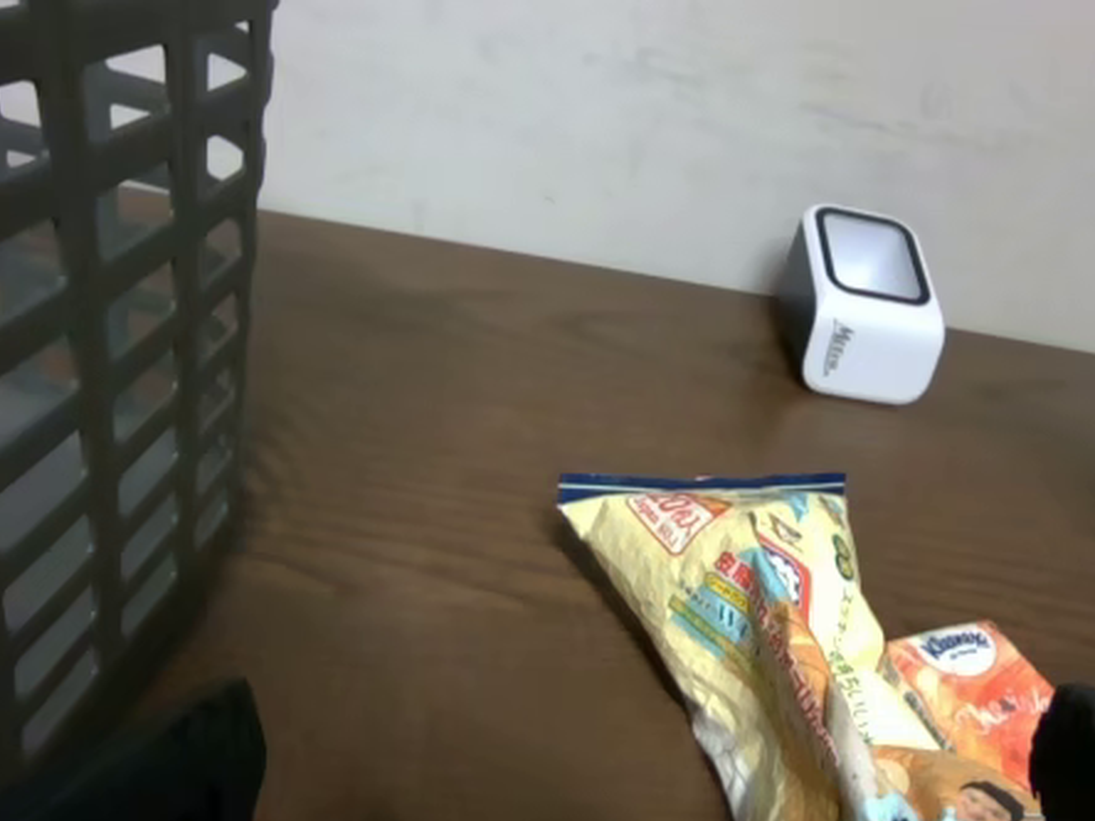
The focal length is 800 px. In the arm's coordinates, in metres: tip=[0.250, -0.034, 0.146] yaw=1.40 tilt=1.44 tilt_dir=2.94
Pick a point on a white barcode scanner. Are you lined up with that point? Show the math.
White barcode scanner: at (857, 299)
Where the gripper would land if lowered straight down: below the image
Gap right in the image ≈ 0.152 m
Gap up in the image ≈ 0.403 m
Image right, in the arm's axes = (cos(yaw), sin(yaw)) = (cos(1.40), sin(1.40)) = (0.170, 0.985)
Image up, in the arm's axes = (-sin(yaw), cos(yaw)) = (-0.985, 0.170)
Move = gap right * image right + gap up * image up = 0.152 * (0.170, 0.985) + 0.403 * (-0.985, 0.170) = (-0.371, 0.218) m
New position = tip + move = (0.250, -0.034) + (-0.371, 0.218) = (-0.121, 0.184) m
Length of the move = sqrt((-0.371)^2 + 0.218^2) = 0.430 m
Lined up (within 0.02 m)? 0.430 >= 0.02, so no
